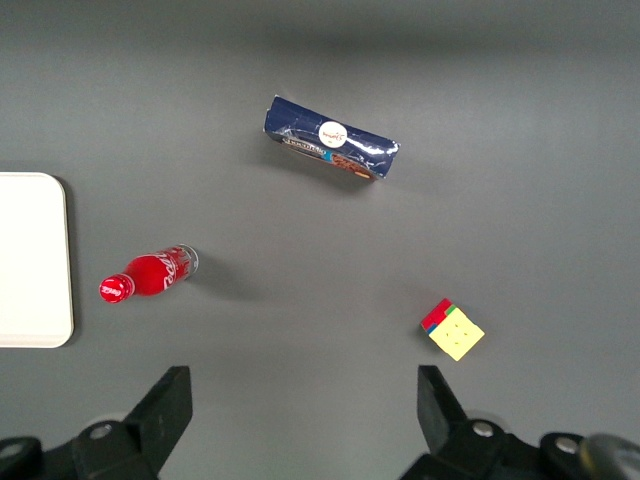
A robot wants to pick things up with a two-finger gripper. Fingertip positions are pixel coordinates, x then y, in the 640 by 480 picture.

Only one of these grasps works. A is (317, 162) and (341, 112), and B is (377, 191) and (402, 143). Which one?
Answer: A

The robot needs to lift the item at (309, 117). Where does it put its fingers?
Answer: [[323, 159], [339, 116]]

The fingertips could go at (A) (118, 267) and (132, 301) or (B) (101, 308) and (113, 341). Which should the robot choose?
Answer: A

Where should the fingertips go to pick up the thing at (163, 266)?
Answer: [[123, 261], [142, 301]]

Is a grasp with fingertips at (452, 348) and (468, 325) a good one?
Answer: No

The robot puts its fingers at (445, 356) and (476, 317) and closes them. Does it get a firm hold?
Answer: Yes

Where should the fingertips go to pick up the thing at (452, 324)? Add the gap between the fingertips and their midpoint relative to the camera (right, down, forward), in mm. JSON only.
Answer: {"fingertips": [[441, 353], [458, 300]], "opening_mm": 84, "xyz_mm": [182, 127, 561]}

